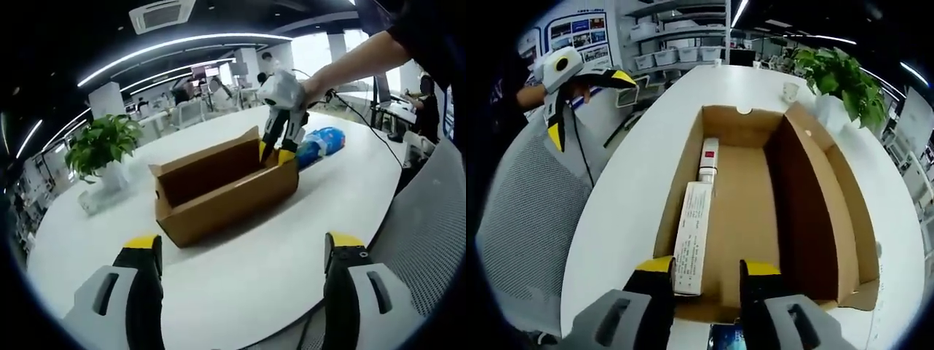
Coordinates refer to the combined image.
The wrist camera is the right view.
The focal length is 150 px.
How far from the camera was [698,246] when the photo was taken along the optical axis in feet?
0.419

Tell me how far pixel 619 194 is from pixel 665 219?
0.544ft

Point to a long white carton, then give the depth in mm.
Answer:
[693, 233], 135 mm

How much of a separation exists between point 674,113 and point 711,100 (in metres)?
0.149

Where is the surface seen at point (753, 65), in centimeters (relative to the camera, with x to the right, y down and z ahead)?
(42.1, -113.1, 105.0)

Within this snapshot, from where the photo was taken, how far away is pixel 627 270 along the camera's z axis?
16.5 cm

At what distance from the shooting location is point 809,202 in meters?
0.150

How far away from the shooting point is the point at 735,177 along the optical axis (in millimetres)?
255

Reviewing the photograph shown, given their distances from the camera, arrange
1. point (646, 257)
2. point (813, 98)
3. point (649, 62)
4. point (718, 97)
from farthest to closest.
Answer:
point (649, 62)
point (813, 98)
point (718, 97)
point (646, 257)

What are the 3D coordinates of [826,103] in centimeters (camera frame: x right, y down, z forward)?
(39.5, -27.9, 33.9)

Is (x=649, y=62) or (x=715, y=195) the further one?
(x=649, y=62)

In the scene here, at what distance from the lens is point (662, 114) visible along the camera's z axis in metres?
0.414

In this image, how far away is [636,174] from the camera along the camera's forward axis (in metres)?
0.268

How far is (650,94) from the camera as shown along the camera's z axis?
1.606 metres

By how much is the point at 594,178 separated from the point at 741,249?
0.324 meters

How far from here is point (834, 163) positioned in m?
0.246

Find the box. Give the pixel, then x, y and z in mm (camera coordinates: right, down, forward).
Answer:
(803, 204), at (116, 21, 162)

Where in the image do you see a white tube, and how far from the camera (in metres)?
(708, 157), 0.244 metres

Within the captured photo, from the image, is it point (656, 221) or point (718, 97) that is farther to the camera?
point (718, 97)

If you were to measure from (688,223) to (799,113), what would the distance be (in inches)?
10.61

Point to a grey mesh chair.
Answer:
(526,219)
